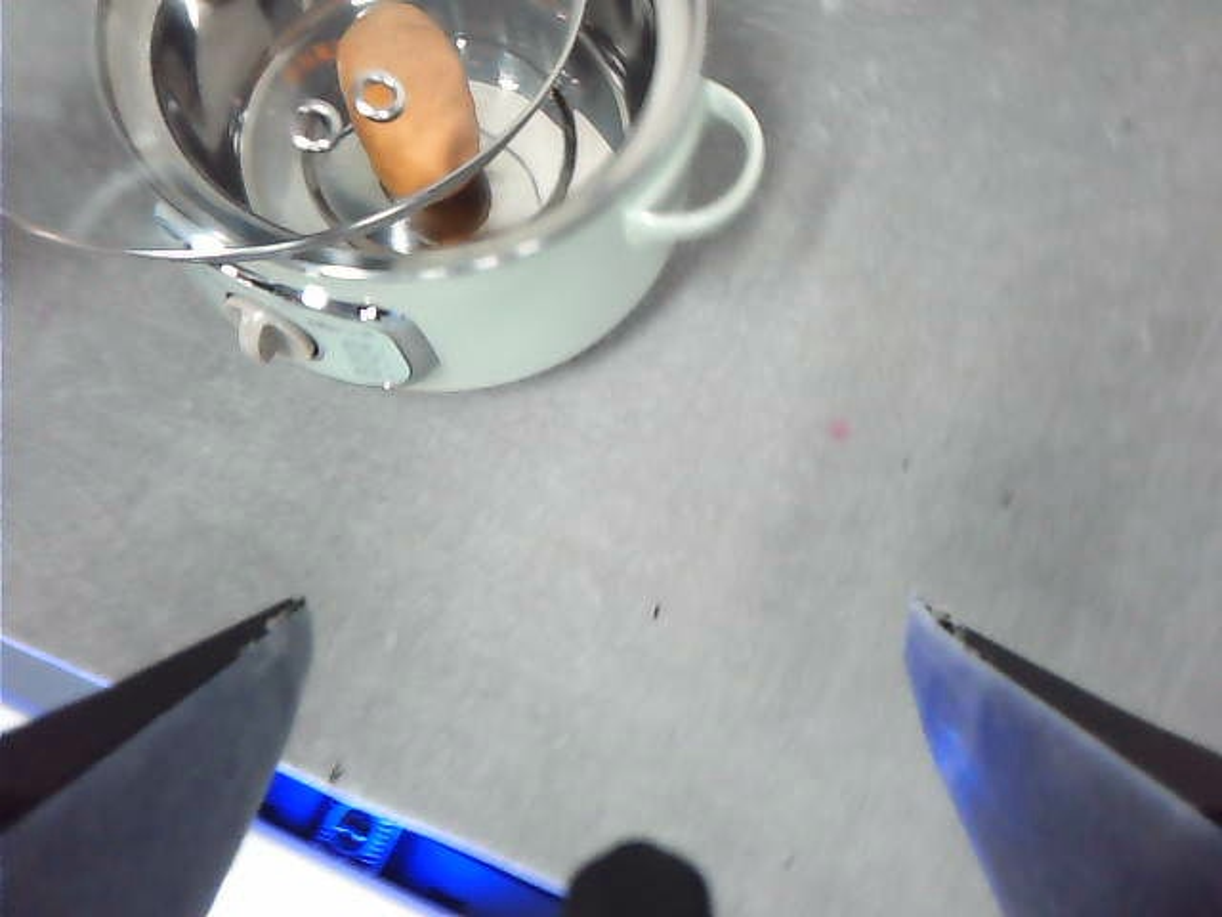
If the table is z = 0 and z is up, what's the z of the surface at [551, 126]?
About 1.5 cm.
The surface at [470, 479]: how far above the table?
About 0.0 cm.
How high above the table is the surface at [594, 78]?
About 4.6 cm.
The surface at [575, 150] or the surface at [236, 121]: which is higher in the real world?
The surface at [236, 121].
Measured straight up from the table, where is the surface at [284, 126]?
About 4.0 cm.
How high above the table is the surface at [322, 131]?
About 2.8 cm.
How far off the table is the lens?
About 41.9 cm.
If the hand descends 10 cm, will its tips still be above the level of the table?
Yes.
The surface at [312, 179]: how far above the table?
About 2.8 cm.
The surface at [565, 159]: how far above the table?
About 1.9 cm.
